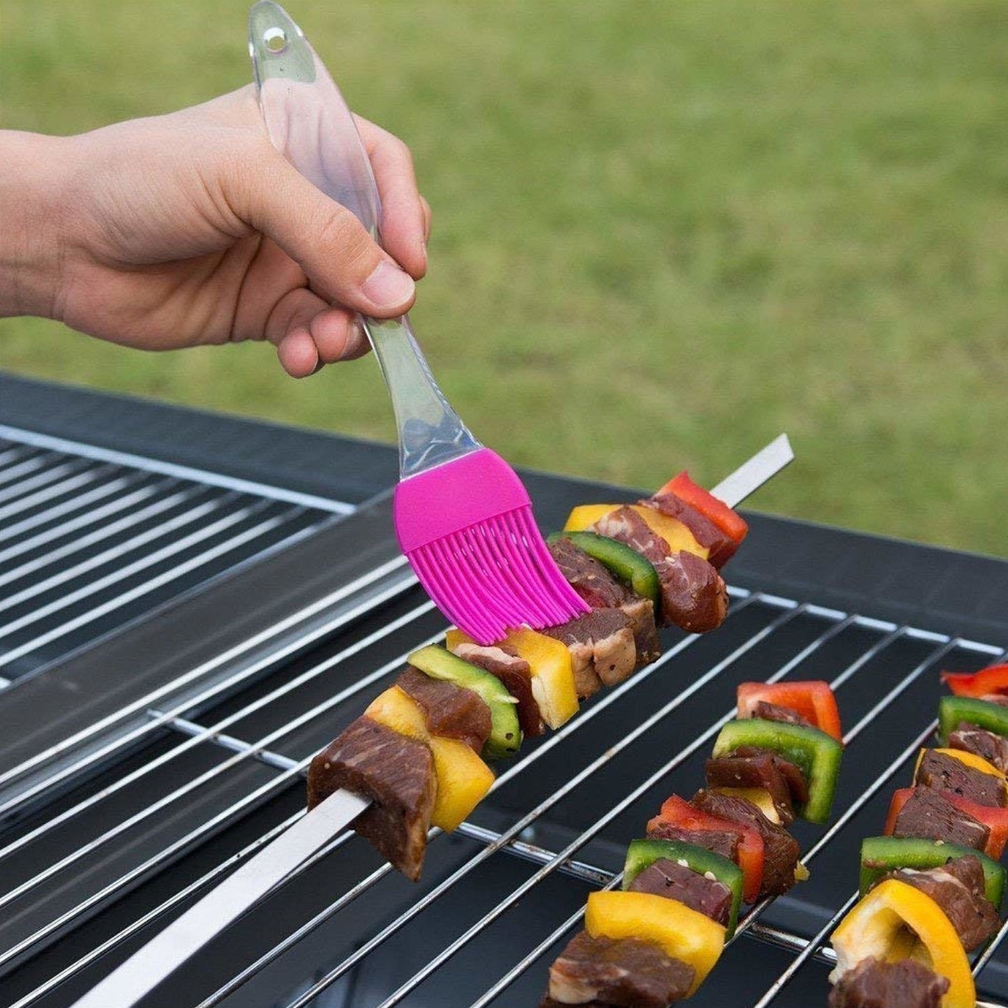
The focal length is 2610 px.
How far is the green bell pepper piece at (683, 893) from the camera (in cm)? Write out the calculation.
Edges: (626, 852), (741, 904)
Actual size ≈ 2.8 cm
Size in the image = √((741 − 626)² + (904 − 852)²) = 126 px
Depth = focal length × actual size ÷ size in the image = 2610 × 2.8 ÷ 126 = 58.0 cm
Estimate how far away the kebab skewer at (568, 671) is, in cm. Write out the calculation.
Edges: (311, 847), (789, 444)
Actual size ≈ 14.3 cm
Size in the image = √((789 − 311)² + (847 − 444)²) = 625 px
Depth = focal length × actual size ÷ size in the image = 2610 × 14.3 ÷ 625 = 59.7 cm
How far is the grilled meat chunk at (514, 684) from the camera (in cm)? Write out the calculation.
Edges: (464, 642), (541, 734)
Actual size ≈ 2.8 cm
Size in the image = √((541 − 464)² + (734 − 642)²) = 120 px
Depth = focal length × actual size ÷ size in the image = 2610 × 2.8 ÷ 120 = 60.9 cm
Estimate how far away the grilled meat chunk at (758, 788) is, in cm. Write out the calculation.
Edges: (707, 760), (803, 807)
Actual size ≈ 2.5 cm
Size in the image = √((803 − 707)² + (807 − 760)²) = 107 px
Depth = focal length × actual size ÷ size in the image = 2610 × 2.5 ÷ 107 = 61.0 cm
